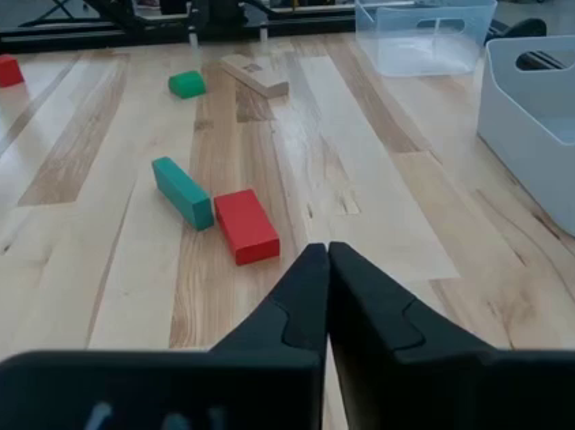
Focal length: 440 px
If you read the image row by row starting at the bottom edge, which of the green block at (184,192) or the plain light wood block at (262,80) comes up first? The green block
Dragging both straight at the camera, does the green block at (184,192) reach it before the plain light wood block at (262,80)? Yes
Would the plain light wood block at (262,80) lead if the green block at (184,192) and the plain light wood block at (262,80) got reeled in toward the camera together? No
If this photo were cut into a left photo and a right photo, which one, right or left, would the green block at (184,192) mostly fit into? Left
